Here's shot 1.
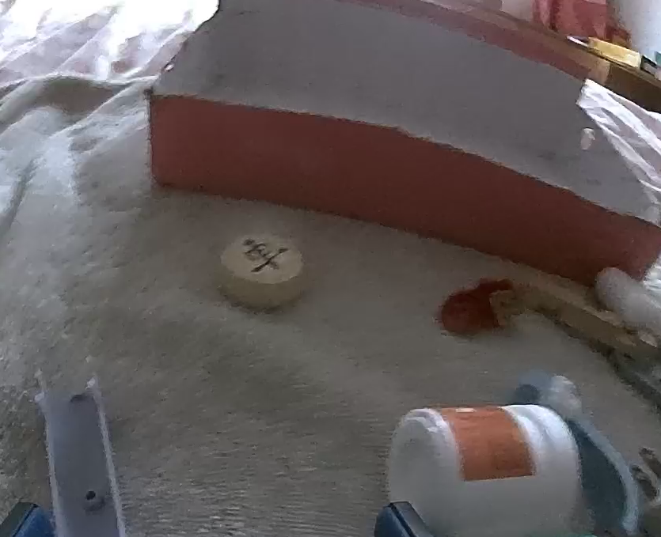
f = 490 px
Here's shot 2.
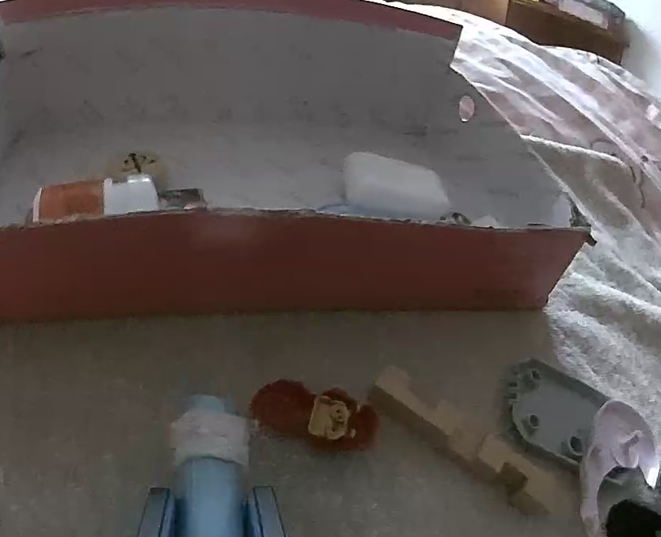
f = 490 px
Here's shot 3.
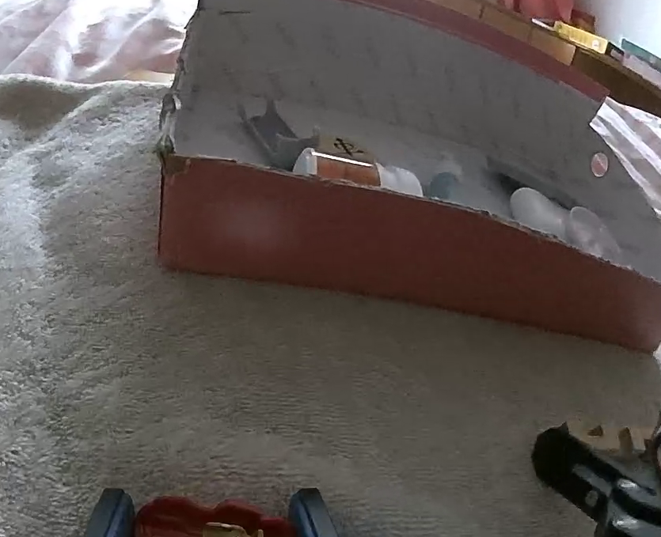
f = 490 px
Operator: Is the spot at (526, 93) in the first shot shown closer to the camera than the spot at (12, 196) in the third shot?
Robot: No
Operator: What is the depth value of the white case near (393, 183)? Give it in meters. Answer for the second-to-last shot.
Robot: Roughly 0.232 meters
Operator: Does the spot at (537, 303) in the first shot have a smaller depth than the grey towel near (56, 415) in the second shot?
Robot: No
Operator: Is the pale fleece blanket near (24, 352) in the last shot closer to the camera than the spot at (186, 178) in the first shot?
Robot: Yes
